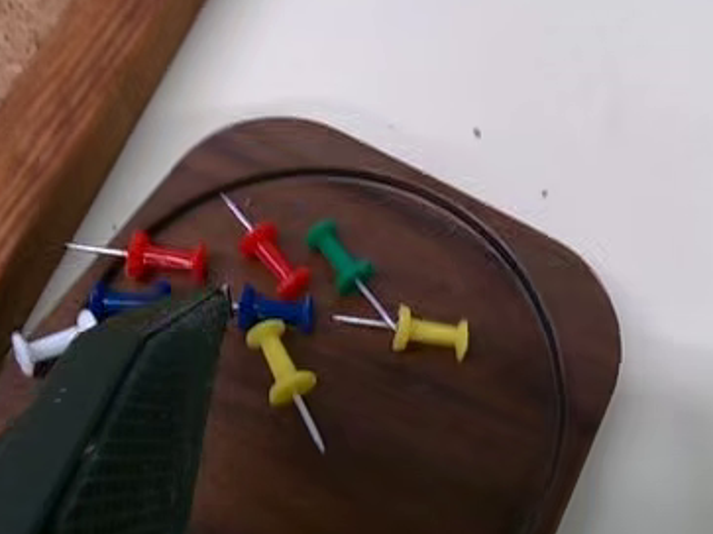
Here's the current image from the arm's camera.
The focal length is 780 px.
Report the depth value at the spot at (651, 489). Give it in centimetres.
approximately 13.4 cm
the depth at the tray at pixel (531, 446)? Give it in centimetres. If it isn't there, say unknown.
approximately 12.8 cm
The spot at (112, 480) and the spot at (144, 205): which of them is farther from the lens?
the spot at (144, 205)
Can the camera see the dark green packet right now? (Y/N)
N
